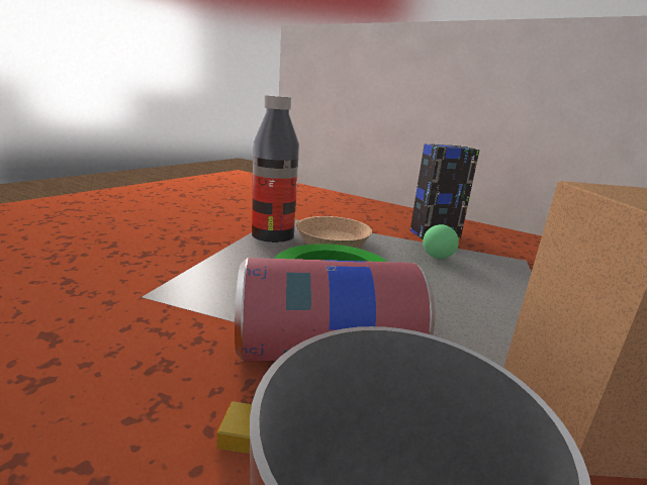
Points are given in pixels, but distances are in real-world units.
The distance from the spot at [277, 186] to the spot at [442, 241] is 19.5 centimeters.
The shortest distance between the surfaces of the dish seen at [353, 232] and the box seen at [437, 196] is 7.8 centimeters.
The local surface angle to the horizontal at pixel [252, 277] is 26 degrees.
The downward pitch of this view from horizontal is 20 degrees.
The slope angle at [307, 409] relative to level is 87 degrees.
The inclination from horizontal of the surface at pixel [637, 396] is 90 degrees.
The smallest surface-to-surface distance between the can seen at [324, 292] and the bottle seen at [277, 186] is 17.8 centimeters.
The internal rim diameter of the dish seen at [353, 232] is 8.7 centimeters.
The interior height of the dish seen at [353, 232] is 1.5 centimeters.
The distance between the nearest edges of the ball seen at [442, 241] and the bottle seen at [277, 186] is 15.6 centimeters.
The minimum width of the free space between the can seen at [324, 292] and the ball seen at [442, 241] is 15.5 centimeters.
